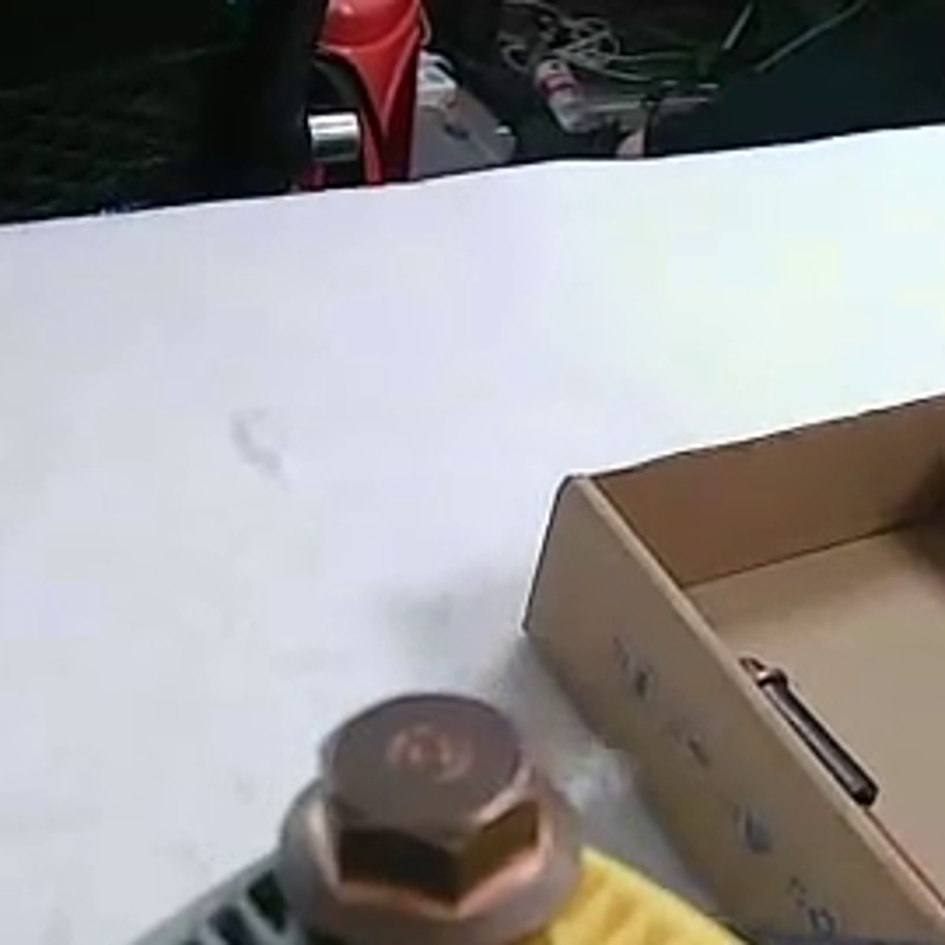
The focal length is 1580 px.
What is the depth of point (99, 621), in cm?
43.6
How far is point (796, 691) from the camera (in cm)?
47.4
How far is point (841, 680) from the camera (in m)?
0.481
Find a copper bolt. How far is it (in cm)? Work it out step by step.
Location: (428, 855)
Opposite edges: (320, 777), (564, 899)
Apparent size = sqrt((564 - 320)^2 + (899 - 777)^2) = 273 px
Real size: about 1.9 cm
Depth = focal length * real size / apparent size = 1580 * 1.9 / 273 = 11.0 cm
